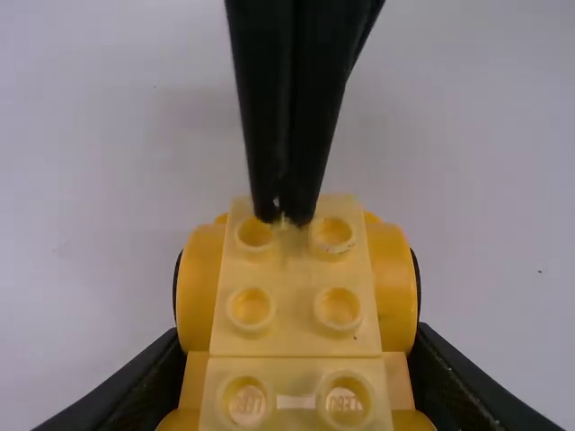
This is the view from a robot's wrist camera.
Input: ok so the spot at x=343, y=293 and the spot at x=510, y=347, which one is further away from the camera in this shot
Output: spot at x=510, y=347
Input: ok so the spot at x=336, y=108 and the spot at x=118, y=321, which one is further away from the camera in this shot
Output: spot at x=118, y=321
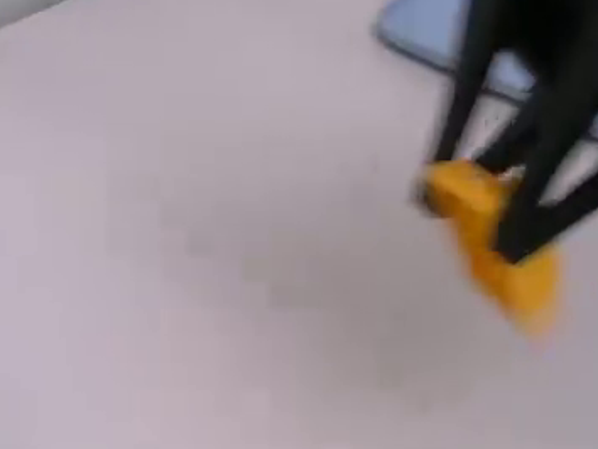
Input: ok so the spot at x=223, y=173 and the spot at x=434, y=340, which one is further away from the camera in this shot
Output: spot at x=223, y=173
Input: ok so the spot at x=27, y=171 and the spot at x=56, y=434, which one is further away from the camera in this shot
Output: spot at x=27, y=171
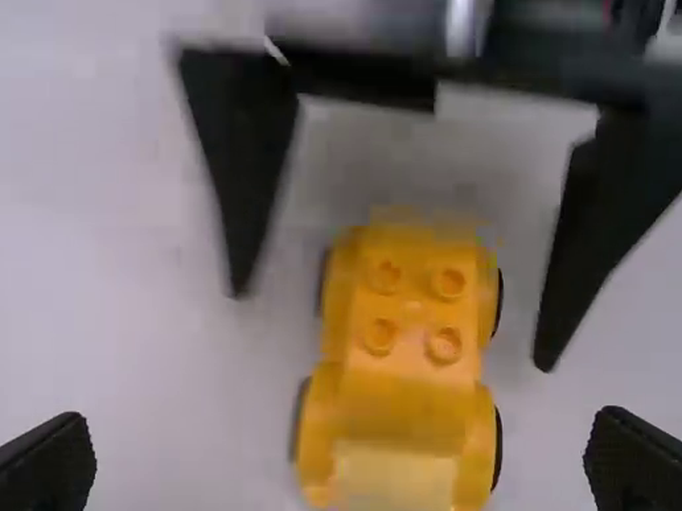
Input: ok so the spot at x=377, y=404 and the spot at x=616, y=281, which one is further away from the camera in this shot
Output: spot at x=616, y=281
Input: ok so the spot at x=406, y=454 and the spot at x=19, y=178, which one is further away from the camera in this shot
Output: spot at x=19, y=178
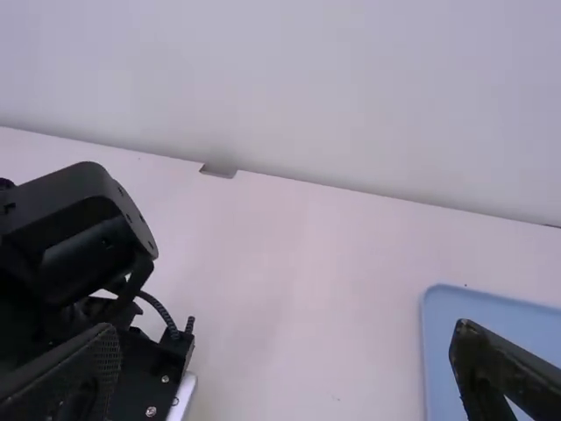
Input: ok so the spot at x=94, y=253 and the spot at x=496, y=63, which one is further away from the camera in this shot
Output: spot at x=496, y=63
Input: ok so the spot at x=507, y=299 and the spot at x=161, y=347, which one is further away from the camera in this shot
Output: spot at x=507, y=299
